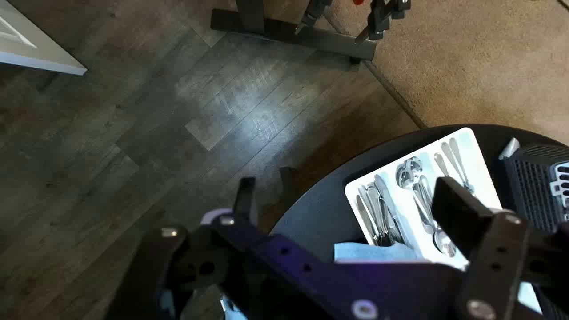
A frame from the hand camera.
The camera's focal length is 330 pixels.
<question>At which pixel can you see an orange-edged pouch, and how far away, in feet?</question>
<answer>Not found.</answer>
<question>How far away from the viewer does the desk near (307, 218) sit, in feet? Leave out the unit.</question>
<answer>2</answer>
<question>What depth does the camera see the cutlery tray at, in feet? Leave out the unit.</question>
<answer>2</answer>
